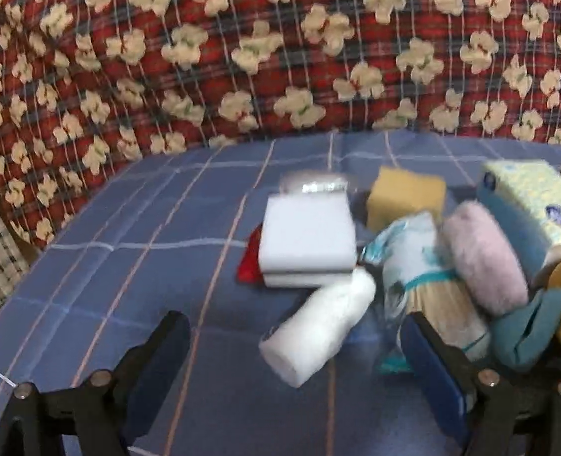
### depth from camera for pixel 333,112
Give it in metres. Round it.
~0.44 metres

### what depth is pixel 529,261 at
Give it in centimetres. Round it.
~17 centimetres

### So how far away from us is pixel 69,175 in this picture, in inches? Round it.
~22 inches

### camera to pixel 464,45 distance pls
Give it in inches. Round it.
~13 inches

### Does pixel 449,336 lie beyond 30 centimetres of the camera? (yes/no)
No

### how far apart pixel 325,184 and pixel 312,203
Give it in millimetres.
~69 millimetres

